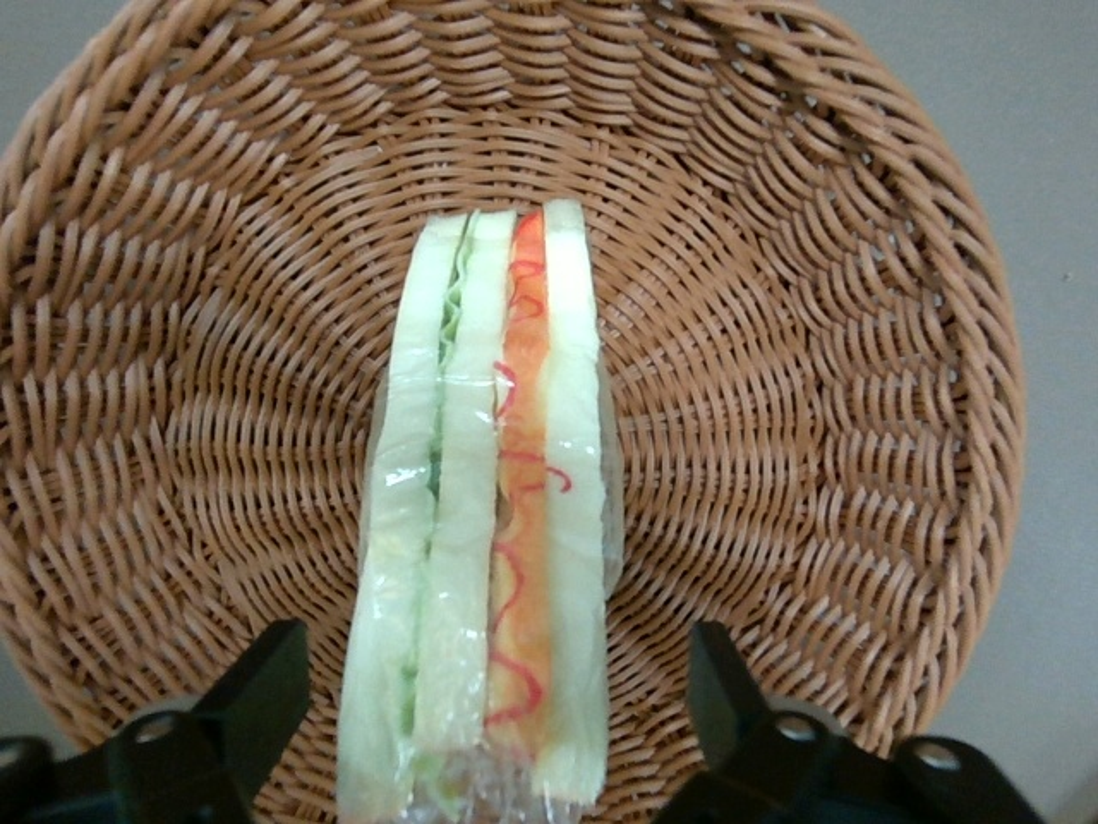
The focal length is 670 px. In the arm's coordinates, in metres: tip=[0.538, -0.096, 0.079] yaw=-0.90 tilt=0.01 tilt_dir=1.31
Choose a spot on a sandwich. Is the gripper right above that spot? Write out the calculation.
Sandwich: pixel (489, 550)
Spot straight below the gripper: (504, 634)
Offset right in the image ~ 0.001 m
Offset up in the image ~ 0.031 m
Image right, in the arm's axes = (cos(yaw), sin(yaw)) = (cos(-0.90), sin(-0.90)) = (0.622, -0.783)
Image up, in the arm's axes = (-sin(yaw), cos(yaw)) = (0.783, 0.622)
Move = offset right * image right + offset up * image up = 0.001 * (0.622, -0.783) + 0.031 * (0.783, 0.622) = (0.025, 0.018) m
New position = tip + move = (0.538, -0.096) + (0.025, 0.018) = (0.563, -0.078) m
Distance to move = sqrt(0.025**2 + 0.018**2) = 0.031 m
Lined up (within 0.02 m)? 0.031 >= 0.02, so no
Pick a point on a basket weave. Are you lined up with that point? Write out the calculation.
Basket weave: pixel (824, 344)
Spot straight below the gripper: (504, 634)
Offset right in the image ~ 0.099 m
Offset up in the image ~ 0.067 m
Image right, in the arm's axes = (cos(yaw), sin(yaw)) = (cos(-0.90), sin(-0.90)) = (0.622, -0.783)
Image up, in the arm's axes = (-sin(yaw), cos(yaw)) = (0.783, 0.622)
Move = offset right * image right + offset up * image up = 0.099 * (0.622, -0.783) + 0.067 * (0.783, 0.622) = (0.114, -0.036) m
New position = tip + move = (0.538, -0.096) + (0.114, -0.036) = (0.652, -0.132) m
Distance to move = sqrt(0.114**2 + (-0.036)**2) = 0.120 m
Lined up (within 0.02 m)? 0.120 >= 0.02, so no
